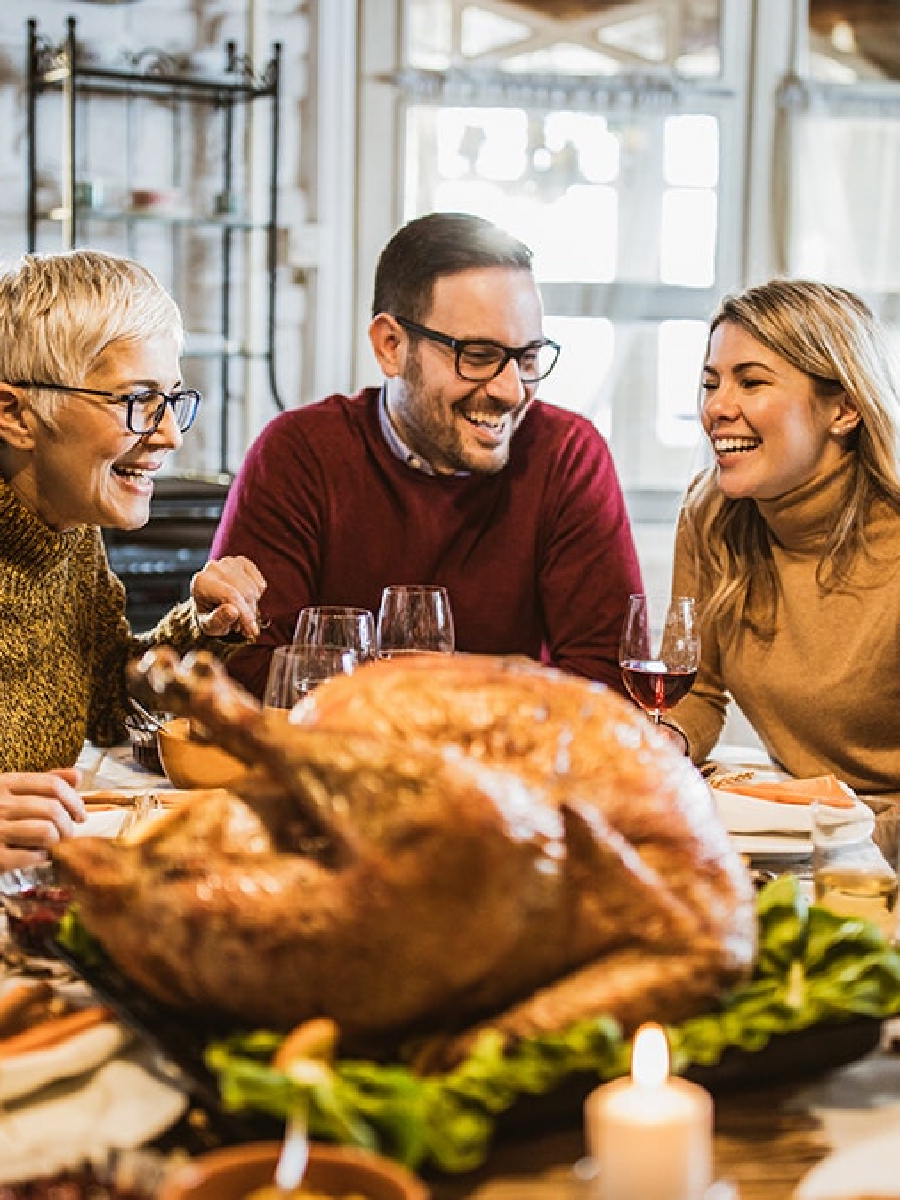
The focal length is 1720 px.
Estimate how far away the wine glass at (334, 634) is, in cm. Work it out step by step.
Edge pixels: (297, 619), (376, 637)
Physical size ≈ 9.3 cm
Size in the image = √((376 - 297)² + (637 - 619)²) = 81 px
Depth = focal length · physical size / size in the image = 1720 · 9.3 / 81 = 197.5 cm
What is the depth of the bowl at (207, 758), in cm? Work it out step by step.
Edge pixels: (162, 725), (235, 782)
Physical size ≈ 9.6 cm
Size in the image = √((235 - 162)² + (782 - 725)²) = 93 px
Depth = focal length · physical size / size in the image = 1720 · 9.6 / 93 = 177.5 cm
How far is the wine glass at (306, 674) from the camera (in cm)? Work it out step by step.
Edge pixels: (264, 705), (353, 649)
Physical size ≈ 10.9 cm
Size in the image = √((353 - 264)² + (705 - 649)²) = 105 px
Depth = focal length · physical size / size in the image = 1720 · 10.9 / 105 = 178.6 cm
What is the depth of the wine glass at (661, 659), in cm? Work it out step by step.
Edge pixels: (667, 601), (657, 723)
Physical size ≈ 15.2 cm
Size in the image = √((667 - 657)² + (723 - 601)²) = 122 px
Depth = focal length · physical size / size in the image = 1720 · 15.2 / 122 = 214.3 cm
